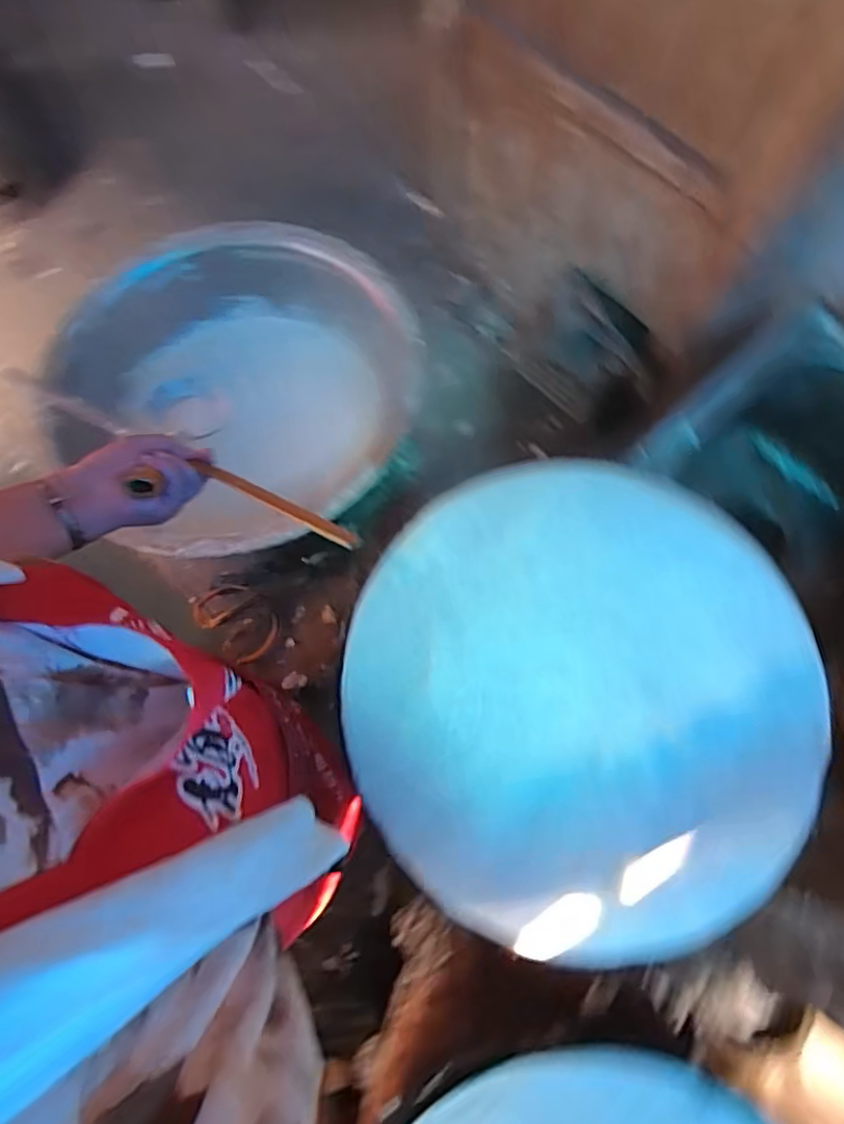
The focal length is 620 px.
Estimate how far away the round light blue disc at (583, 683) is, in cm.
48.3
